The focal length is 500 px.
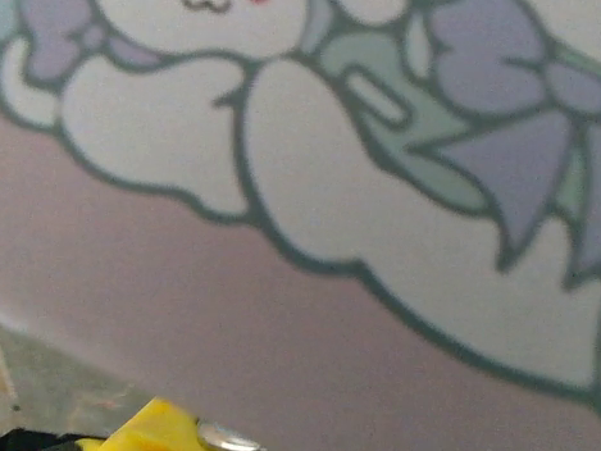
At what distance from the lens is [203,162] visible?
0.056 metres

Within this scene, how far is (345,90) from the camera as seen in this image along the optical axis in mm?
56

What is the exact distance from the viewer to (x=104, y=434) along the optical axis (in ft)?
1.439

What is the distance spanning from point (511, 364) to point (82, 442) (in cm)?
14.7

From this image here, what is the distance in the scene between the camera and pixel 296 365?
5.4 cm

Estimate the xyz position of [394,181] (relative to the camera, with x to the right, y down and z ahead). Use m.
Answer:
(0.010, -0.005, 0.055)

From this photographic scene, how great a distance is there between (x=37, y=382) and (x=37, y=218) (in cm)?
51.3

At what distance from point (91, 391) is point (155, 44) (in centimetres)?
43.7

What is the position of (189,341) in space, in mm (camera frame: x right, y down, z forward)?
(-12, 13, 55)

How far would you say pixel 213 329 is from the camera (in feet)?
0.180

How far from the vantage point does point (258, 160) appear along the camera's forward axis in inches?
2.18

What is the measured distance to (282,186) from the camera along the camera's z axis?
55mm

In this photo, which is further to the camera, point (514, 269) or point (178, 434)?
point (178, 434)

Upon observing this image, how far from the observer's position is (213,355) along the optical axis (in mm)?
55

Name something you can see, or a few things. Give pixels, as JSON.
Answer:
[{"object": "small metal shackle", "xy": [233, 445]}]
